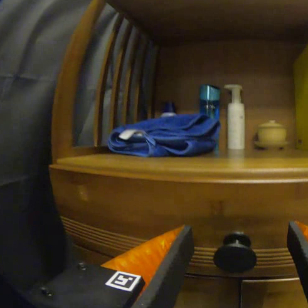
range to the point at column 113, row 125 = 0.45 metres
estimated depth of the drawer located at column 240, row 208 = 0.19 metres
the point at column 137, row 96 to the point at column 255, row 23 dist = 0.38 metres
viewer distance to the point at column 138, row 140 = 0.36 metres
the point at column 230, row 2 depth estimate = 0.32 metres
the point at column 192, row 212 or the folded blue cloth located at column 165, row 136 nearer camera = the point at column 192, row 212
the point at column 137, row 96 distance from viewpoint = 0.53 metres
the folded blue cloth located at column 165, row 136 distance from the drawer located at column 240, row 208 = 0.19 metres
